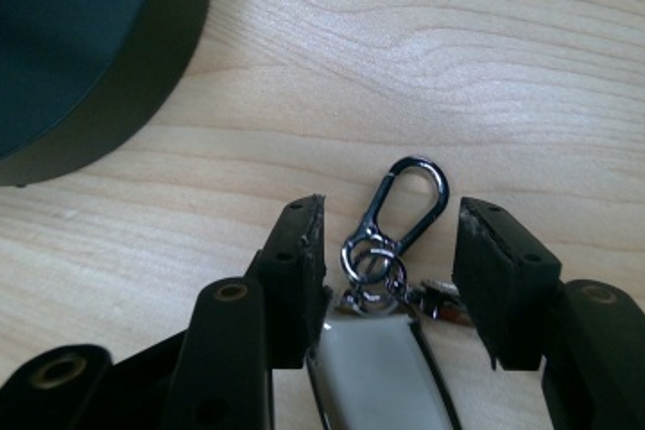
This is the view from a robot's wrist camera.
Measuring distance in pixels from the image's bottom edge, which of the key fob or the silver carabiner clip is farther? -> The silver carabiner clip.
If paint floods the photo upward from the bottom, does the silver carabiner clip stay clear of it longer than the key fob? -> Yes.
